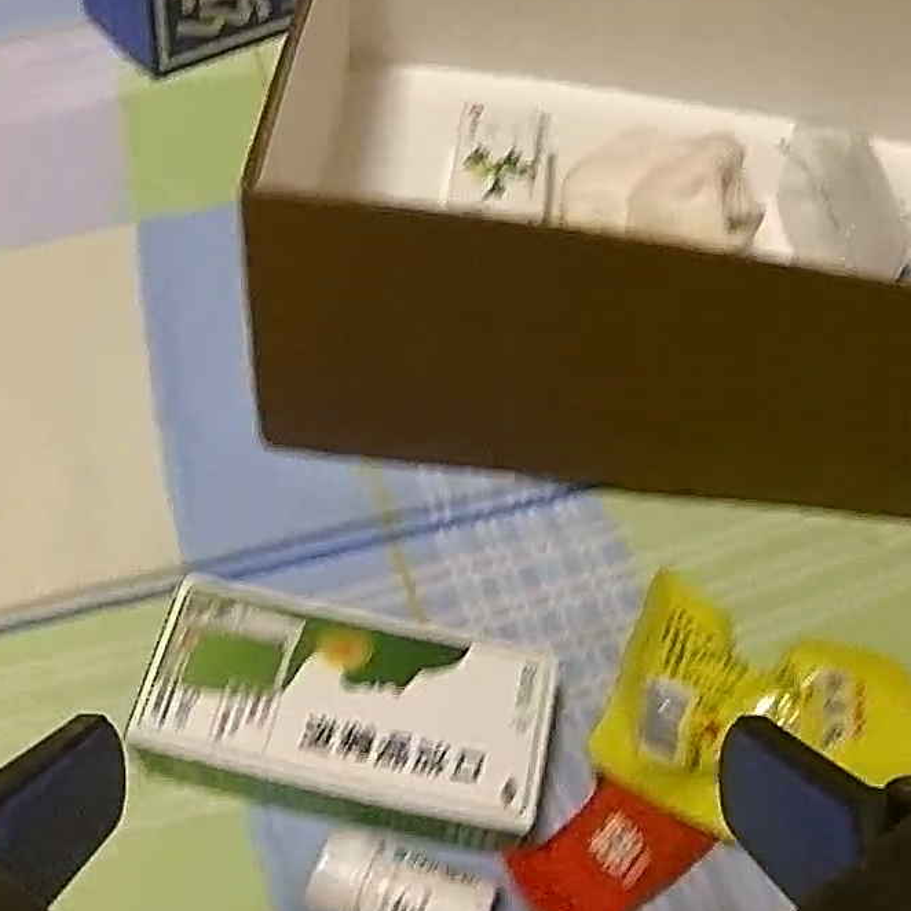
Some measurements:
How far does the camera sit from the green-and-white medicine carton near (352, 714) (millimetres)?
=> 278 mm.
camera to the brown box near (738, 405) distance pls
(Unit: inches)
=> Roughly 12.4 in.
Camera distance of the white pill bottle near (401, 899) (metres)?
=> 0.253 m from the camera.
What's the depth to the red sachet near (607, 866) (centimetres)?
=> The depth is 26.1 cm.
